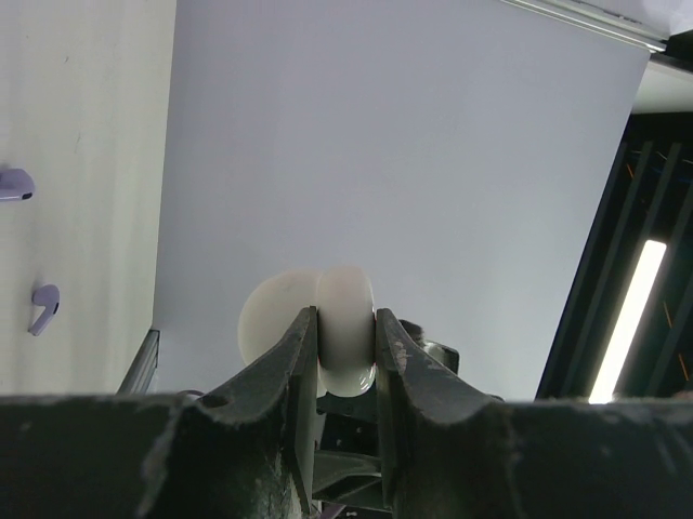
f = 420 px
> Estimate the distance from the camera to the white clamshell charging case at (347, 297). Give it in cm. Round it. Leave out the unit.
14
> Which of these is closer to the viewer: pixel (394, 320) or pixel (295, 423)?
pixel (295, 423)
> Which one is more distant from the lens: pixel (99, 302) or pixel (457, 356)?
pixel (99, 302)
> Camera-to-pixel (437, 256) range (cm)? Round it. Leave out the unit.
89
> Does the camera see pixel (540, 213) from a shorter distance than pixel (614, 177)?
yes
